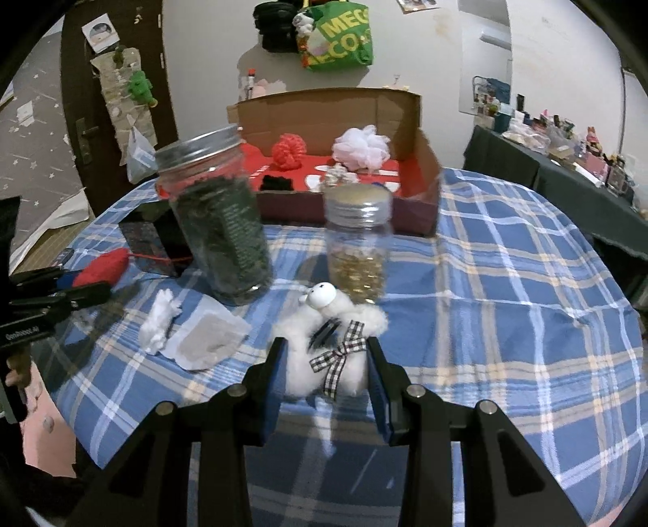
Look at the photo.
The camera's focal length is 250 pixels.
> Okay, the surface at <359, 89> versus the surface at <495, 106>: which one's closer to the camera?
The surface at <359, 89>
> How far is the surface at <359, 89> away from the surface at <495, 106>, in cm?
100 centimetres
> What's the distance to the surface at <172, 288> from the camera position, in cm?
21 centimetres
